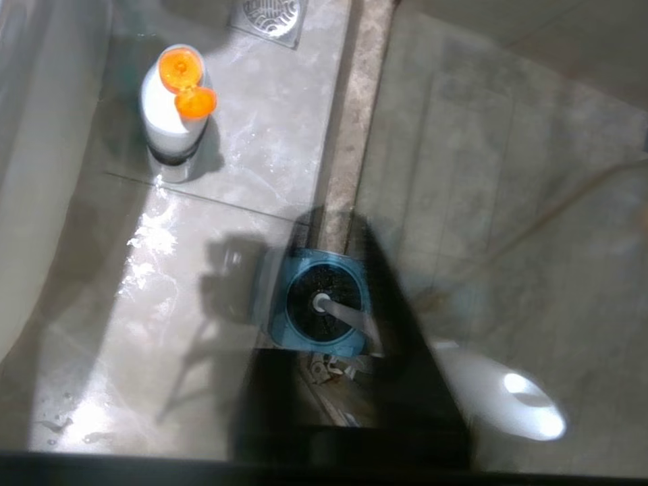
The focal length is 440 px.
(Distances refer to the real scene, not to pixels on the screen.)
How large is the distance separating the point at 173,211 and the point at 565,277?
0.62 meters

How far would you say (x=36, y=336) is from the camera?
1.650 ft

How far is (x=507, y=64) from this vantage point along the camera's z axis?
27.70 inches

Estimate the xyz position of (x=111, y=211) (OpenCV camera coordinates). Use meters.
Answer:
(-0.270, -0.040, 0.532)

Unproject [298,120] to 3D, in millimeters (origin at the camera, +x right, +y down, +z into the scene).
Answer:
(-37, -173, 612)

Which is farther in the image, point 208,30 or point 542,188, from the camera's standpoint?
point 542,188

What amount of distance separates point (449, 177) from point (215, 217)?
352mm

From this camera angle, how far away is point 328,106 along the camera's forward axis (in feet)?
2.06

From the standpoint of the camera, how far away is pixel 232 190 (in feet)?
1.91

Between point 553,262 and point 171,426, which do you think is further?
point 553,262

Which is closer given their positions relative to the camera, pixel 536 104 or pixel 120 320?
pixel 120 320

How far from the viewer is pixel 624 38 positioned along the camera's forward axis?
24.76 inches

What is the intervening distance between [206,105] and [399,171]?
1.266 ft

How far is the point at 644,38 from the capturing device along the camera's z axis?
0.62m

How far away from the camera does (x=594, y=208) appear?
0.75 metres

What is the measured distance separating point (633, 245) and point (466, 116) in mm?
381

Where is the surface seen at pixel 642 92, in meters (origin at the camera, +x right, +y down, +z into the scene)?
(0.520, -0.248, 0.749)

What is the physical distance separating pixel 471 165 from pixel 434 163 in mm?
64

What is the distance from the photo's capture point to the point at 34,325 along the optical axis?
50.2 centimetres

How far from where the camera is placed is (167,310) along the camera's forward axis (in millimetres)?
552

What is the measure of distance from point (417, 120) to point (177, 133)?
408 mm
